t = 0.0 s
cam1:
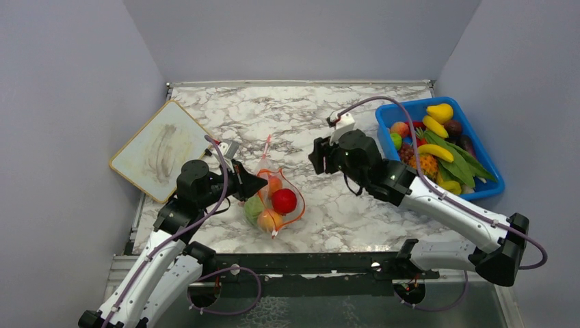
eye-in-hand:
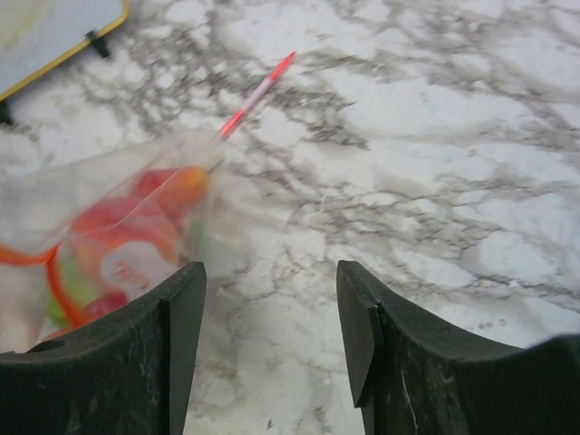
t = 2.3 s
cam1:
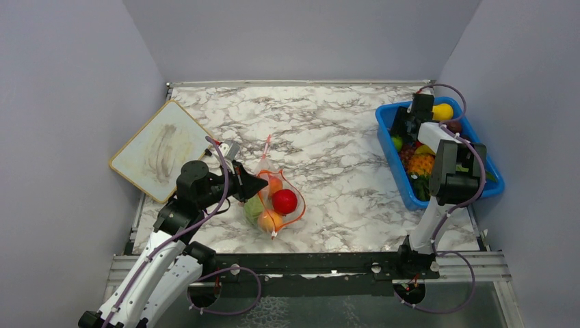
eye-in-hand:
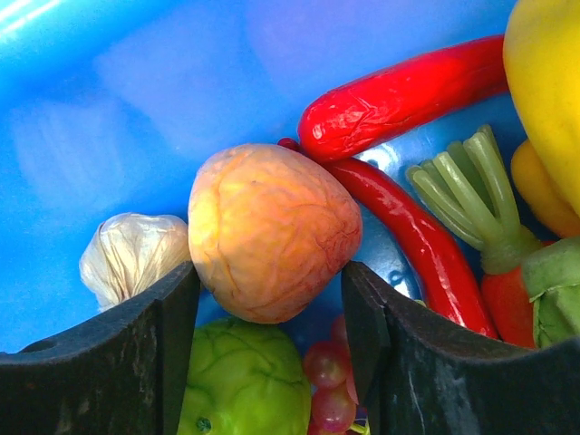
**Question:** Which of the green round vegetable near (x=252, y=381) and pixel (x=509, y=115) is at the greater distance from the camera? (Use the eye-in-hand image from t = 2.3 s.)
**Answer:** pixel (x=509, y=115)

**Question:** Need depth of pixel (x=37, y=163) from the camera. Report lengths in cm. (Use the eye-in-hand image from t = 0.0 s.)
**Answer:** 46.5

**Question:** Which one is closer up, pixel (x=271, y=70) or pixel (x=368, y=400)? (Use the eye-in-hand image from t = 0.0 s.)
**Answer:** pixel (x=368, y=400)

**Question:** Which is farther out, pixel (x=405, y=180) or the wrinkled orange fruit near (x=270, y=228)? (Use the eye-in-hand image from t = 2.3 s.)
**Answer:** pixel (x=405, y=180)

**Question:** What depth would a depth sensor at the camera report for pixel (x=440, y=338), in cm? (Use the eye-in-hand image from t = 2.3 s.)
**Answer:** 7.5

